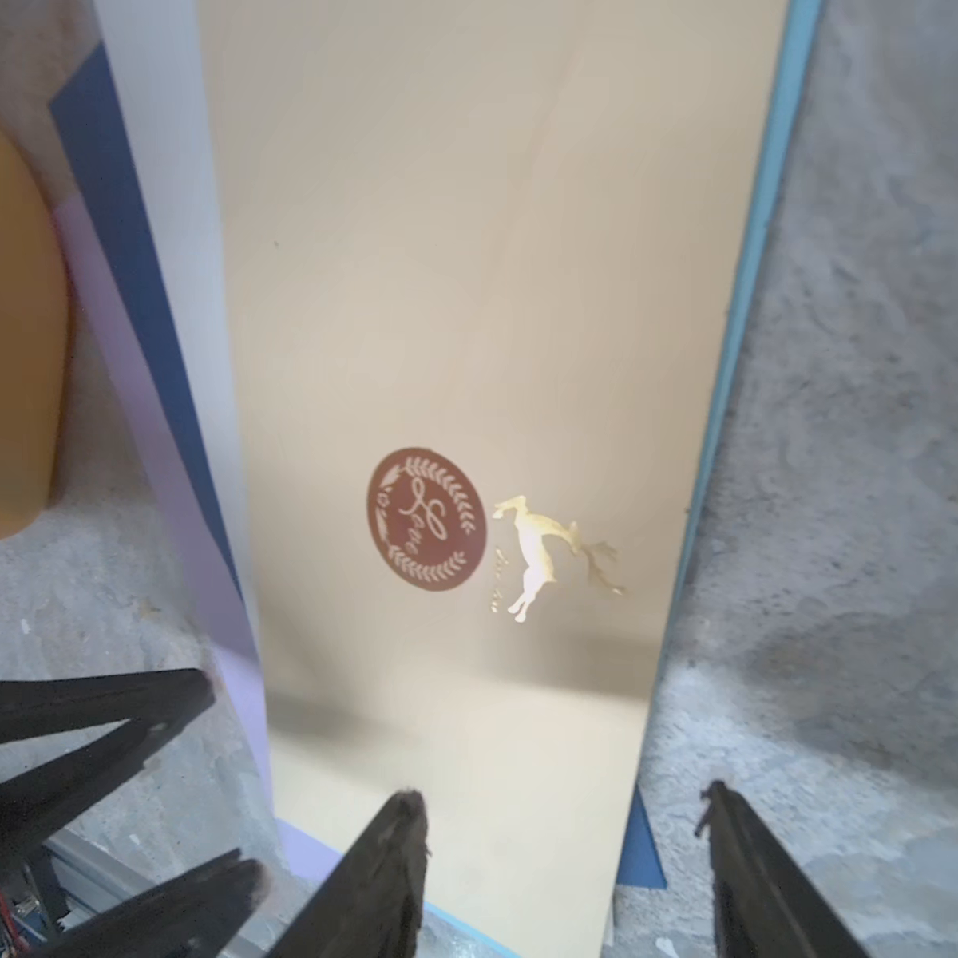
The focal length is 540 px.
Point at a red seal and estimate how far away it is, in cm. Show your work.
Location: (426, 516)
Opposite edges: (391, 453), (460, 583)
Span in pixels = sqrt((460 - 391)^2 + (583 - 453)^2) = 147 px
True span ≈ 3.4 cm
Depth = focal length * true span / span in pixels = 540 * 3.4 / 147 = 12.5 cm
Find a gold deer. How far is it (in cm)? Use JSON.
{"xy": [532, 527], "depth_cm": 12.1}
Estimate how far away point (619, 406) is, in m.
0.105
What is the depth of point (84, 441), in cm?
18.9
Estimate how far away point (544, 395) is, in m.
0.111
